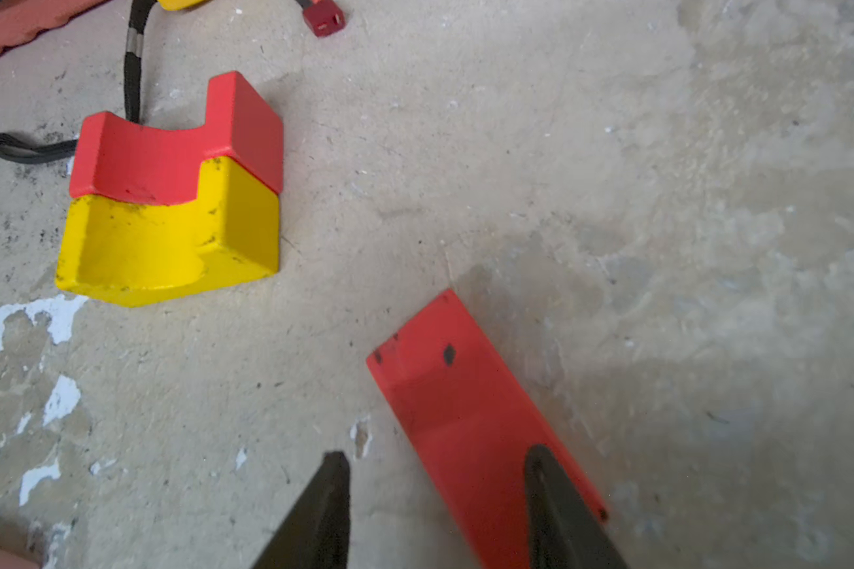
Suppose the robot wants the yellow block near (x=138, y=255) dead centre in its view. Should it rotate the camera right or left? left
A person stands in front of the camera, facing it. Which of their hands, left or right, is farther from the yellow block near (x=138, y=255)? left
